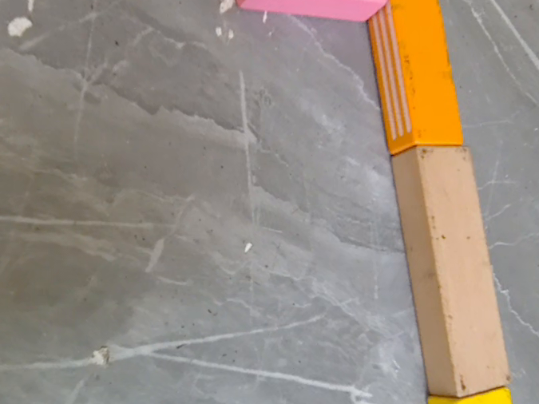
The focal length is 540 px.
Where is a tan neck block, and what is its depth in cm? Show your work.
Location: (456, 269)
Endpoints: (410, 276), (490, 263)
Size in the image = √((490 - 410)² + (276 - 263)²) = 81 px
Physical size ≈ 3.2 cm
Distance from the camera = focal length × physical size / size in the image = 540 × 3.2 / 81 = 21.3 cm
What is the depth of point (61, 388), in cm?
15.0
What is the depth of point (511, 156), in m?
0.25
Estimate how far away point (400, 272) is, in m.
0.21
